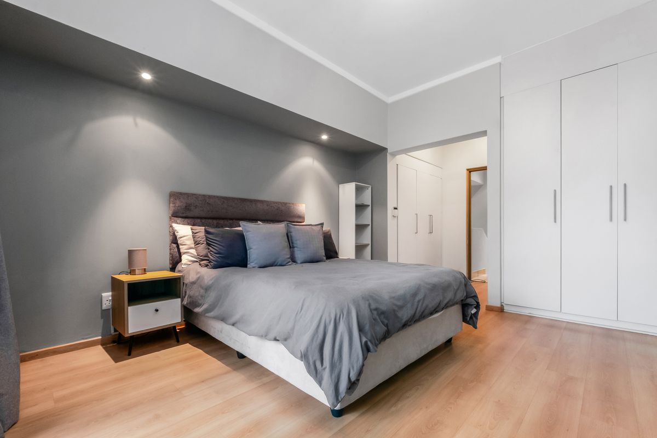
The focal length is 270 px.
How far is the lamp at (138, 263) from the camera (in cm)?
228.6
